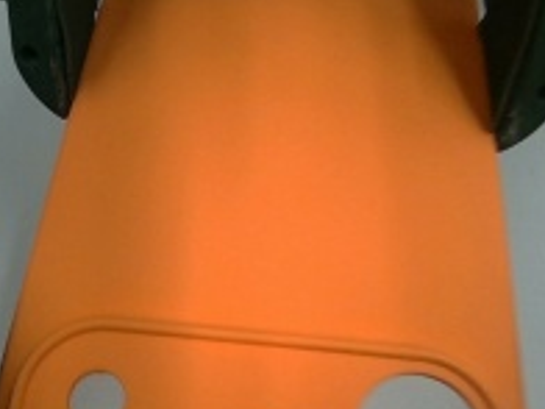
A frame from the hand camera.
The distance from the camera to the spot at (540, 265) comes out to 0.195 metres.
The spot at (68, 235) is at a depth of 0.092 metres.
Between the spot at (521, 268) and the spot at (354, 168), the greater distance from the camera belongs to the spot at (521, 268).
